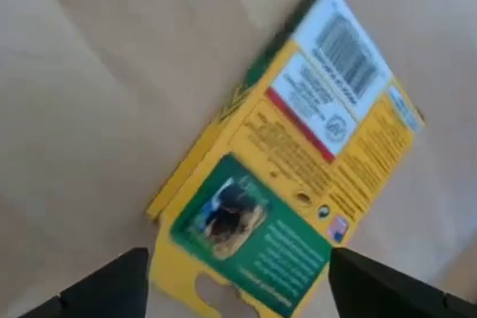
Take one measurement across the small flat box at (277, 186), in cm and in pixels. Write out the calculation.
True size ≈ 11.4 cm
Endpoints: (199, 315), (369, 36)
Apparent size = sqrt((369 - 199)^2 + (315 - 36)^2) = 327 px
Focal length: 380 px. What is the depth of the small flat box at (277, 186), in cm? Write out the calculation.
Depth = focal length * true size / apparent size = 380 * 11.4 / 327 = 13.2 cm
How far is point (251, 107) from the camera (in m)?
0.119
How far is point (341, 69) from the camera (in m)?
0.131
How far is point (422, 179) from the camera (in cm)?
17.5
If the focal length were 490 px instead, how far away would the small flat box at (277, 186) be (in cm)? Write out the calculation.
Depth = focal length * true size / apparent size = 490 * 11.4 / 327 = 17.1 cm
